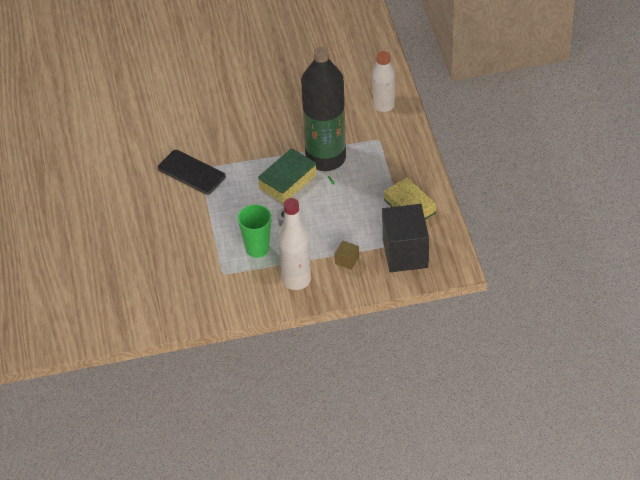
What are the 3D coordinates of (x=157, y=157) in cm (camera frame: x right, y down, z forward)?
(-35.2, -17.9, 396.7)

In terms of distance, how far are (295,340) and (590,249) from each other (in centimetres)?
84.2

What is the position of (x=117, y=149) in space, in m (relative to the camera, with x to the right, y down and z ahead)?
(-0.441, -0.197, 3.987)

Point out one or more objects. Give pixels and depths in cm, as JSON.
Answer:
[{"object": "cup", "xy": [255, 229], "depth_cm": 369.3}, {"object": "box", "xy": [405, 238], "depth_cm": 366.8}]

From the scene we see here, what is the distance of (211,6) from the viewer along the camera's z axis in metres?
4.274

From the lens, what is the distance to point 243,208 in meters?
3.730

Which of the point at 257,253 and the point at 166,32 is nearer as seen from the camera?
the point at 257,253

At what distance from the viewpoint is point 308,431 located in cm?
457.2

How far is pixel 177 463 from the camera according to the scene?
4.523 metres

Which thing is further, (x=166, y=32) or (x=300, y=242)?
(x=166, y=32)

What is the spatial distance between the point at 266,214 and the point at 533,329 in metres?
1.249

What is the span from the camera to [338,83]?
12.320ft

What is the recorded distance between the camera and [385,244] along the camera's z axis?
12.288ft

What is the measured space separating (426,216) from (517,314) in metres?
1.042

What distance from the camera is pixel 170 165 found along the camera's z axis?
393.9cm

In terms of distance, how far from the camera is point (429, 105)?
17.363 ft

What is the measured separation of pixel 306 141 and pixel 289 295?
0.370m
